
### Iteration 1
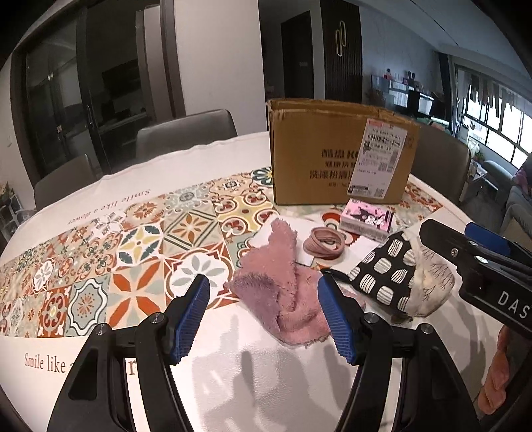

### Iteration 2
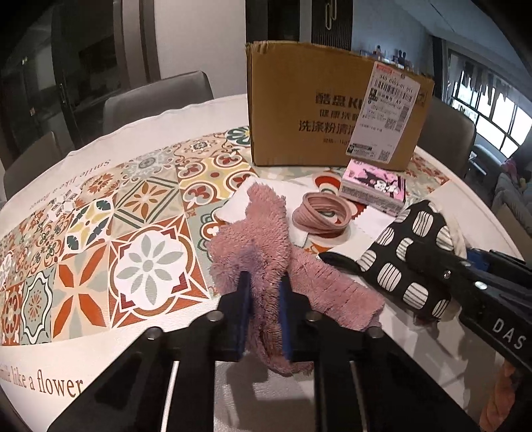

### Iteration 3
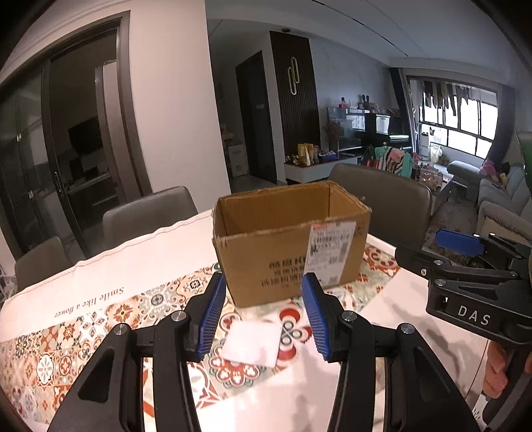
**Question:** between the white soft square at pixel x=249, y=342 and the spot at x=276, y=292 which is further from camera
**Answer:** spot at x=276, y=292

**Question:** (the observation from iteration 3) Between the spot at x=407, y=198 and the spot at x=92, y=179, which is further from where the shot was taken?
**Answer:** spot at x=92, y=179

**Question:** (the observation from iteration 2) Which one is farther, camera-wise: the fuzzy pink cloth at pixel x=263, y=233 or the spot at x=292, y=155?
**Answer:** spot at x=292, y=155

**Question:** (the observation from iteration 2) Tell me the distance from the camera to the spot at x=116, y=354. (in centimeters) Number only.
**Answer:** 10

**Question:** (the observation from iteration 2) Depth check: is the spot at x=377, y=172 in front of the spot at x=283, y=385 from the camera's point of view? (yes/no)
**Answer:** no

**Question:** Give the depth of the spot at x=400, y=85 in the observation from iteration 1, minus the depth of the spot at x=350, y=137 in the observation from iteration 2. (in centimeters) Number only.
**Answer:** 194

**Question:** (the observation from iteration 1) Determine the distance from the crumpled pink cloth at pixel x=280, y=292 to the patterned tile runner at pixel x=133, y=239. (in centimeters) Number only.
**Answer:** 25

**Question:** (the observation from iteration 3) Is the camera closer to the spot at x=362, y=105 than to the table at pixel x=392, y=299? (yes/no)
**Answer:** no

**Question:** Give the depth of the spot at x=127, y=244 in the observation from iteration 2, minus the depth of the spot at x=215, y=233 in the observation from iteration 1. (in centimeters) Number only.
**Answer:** -12

